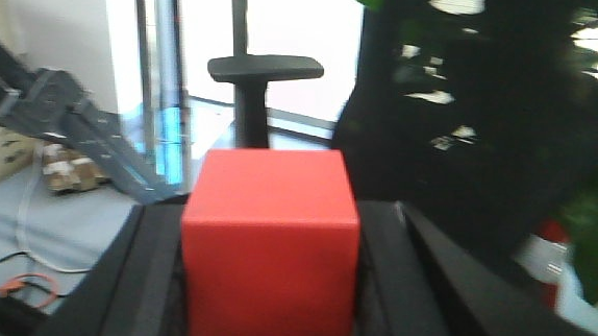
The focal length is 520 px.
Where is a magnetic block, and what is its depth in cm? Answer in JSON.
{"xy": [269, 257], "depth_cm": 8.8}
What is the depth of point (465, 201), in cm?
82.8
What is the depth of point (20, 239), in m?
1.561
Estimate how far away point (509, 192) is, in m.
0.777
